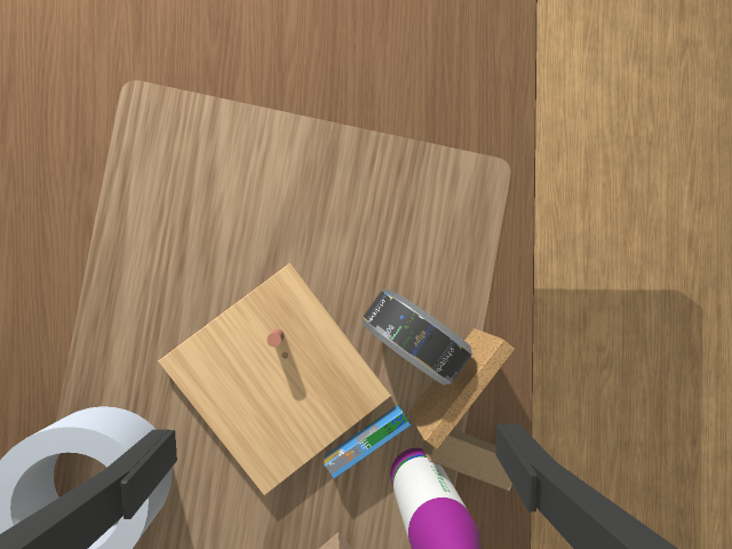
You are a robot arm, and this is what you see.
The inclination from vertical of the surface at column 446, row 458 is 90°.
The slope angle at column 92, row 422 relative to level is 90°.
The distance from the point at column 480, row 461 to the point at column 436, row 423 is 7 cm.
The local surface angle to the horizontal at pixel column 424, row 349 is 0°.
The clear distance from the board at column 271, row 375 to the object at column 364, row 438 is 1 cm.
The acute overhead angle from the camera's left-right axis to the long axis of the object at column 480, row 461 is 22°.
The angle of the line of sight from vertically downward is 5°.
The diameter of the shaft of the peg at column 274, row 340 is 1 cm.
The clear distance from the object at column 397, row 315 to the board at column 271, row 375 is 2 cm.
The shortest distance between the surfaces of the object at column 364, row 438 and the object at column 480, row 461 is 2 cm.
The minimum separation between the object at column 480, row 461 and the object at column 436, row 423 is 1 cm.
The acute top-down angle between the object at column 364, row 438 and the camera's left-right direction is 33°.
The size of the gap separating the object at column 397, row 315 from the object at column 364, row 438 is 4 cm.
